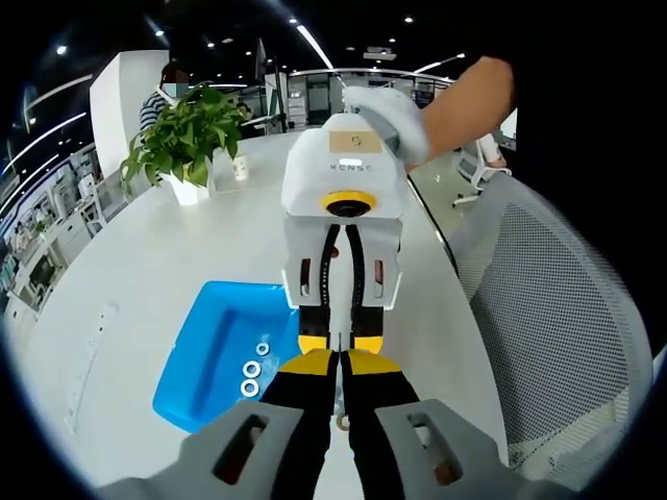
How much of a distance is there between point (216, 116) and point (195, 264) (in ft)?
1.250

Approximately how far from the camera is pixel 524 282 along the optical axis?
0.649 ft

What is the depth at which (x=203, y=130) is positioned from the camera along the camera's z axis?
416 mm

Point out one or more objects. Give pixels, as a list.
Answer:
- mesh chair (563,314)

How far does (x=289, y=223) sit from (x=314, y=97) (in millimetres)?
6242

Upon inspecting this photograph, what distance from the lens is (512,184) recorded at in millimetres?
230

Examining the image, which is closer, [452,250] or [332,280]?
[332,280]

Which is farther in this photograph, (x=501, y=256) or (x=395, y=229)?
(x=501, y=256)

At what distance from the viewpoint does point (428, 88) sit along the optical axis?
14.302ft

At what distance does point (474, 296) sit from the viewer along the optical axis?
0.917 ft

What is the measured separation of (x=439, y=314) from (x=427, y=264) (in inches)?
3.63

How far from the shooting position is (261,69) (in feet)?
3.911

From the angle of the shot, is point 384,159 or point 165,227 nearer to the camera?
point 384,159

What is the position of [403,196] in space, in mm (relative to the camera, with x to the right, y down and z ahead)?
(36, -30, 113)

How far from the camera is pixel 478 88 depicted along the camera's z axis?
172mm

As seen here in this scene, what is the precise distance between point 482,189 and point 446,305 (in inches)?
74.97

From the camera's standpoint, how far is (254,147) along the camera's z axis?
114.1 centimetres

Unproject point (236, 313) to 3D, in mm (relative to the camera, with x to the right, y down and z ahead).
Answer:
(-128, 78, 248)
